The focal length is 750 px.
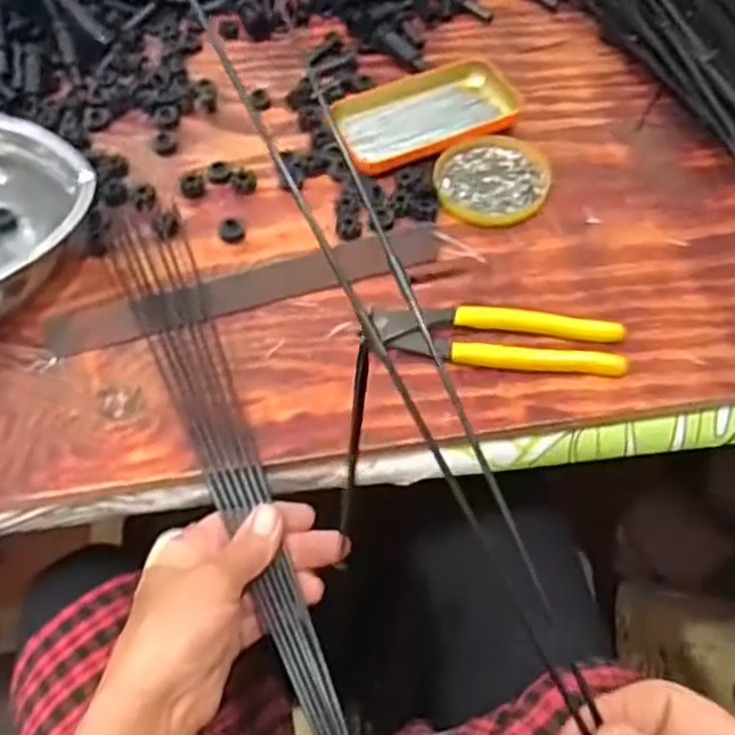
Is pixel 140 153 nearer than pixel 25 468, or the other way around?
pixel 25 468

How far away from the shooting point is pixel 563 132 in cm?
59.4

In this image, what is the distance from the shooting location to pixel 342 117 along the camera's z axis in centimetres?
60.2

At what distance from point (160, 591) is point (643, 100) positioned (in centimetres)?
52.9

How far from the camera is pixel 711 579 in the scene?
3.442 ft

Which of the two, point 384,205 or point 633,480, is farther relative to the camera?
point 633,480

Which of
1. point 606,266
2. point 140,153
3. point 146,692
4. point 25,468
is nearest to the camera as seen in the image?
point 146,692

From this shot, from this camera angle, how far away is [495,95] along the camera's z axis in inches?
24.31

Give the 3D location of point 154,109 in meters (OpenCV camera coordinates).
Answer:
(-0.177, -0.214, 0.623)

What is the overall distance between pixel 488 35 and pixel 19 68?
41.2 cm

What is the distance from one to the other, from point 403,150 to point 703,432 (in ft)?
0.982

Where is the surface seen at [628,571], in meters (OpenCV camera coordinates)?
(0.395, 0.309, 1.136)

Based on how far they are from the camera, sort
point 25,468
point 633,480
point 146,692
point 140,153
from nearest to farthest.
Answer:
point 146,692 < point 25,468 < point 140,153 < point 633,480

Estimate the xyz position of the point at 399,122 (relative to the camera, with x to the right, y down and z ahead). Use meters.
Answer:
(0.026, -0.197, 0.602)

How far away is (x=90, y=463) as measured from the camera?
1.492 feet

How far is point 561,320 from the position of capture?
48.6 centimetres

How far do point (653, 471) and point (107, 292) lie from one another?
88.9cm

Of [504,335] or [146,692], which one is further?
[504,335]

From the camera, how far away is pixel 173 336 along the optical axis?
1.597ft

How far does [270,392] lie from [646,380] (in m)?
0.234

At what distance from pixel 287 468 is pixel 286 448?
12 mm

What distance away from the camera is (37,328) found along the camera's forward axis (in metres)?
0.506

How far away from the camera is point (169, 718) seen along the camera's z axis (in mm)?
350
